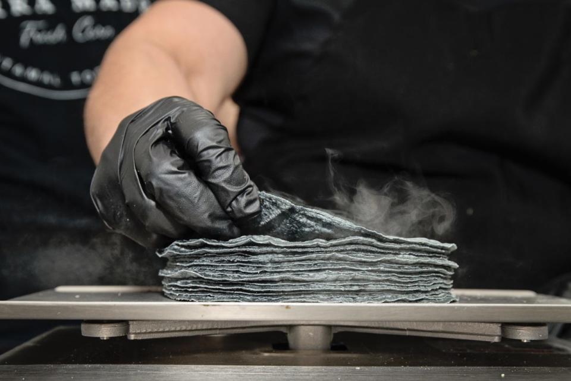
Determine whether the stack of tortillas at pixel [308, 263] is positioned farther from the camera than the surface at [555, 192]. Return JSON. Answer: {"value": false}
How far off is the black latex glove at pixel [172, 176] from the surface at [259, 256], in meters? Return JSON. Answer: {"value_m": 0.065}
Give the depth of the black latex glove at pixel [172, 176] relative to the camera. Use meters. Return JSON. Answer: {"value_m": 0.472}
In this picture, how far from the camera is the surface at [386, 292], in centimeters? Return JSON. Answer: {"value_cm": 46.4}
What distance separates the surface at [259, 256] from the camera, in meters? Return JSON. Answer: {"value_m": 0.458}
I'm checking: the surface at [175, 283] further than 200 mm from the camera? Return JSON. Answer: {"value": true}
